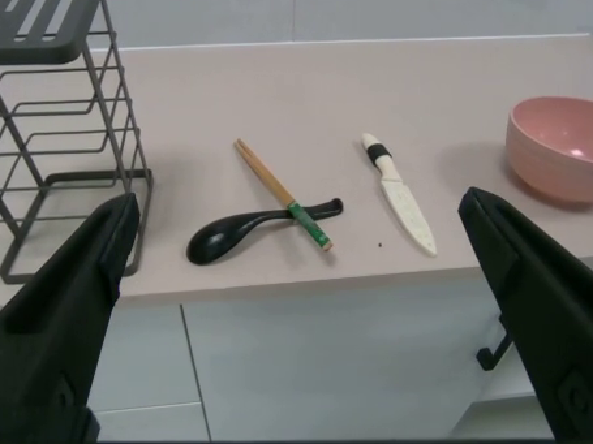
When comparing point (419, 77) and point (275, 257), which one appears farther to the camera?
point (419, 77)

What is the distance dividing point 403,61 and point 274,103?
0.947ft

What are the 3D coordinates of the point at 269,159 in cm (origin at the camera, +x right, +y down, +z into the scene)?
(-3.3, -7.5, 51.5)

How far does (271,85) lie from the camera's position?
0.684m

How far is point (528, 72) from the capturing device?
768mm

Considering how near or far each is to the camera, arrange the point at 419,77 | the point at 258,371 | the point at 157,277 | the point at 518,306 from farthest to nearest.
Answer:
1. the point at 419,77
2. the point at 258,371
3. the point at 157,277
4. the point at 518,306

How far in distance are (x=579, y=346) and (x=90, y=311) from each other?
0.323 feet

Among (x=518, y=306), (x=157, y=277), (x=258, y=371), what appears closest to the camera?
(x=518, y=306)

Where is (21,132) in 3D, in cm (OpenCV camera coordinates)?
(-35.9, -11.8, 53.8)

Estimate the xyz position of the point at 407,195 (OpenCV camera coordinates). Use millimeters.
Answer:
(116, -28, 459)

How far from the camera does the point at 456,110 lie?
0.637 m

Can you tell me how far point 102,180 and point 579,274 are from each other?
46.6 centimetres

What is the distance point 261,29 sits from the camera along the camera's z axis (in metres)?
0.803

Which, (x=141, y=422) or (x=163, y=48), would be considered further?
(x=163, y=48)

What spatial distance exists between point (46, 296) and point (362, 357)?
0.451 m

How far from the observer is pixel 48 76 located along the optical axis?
674 millimetres

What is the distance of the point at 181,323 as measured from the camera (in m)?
0.398

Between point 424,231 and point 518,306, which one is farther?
point 424,231

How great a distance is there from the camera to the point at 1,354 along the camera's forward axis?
70 millimetres

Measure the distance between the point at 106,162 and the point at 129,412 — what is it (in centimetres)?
30.5

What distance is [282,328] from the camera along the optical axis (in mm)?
427

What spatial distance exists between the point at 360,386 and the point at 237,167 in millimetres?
314

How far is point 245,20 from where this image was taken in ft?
2.577
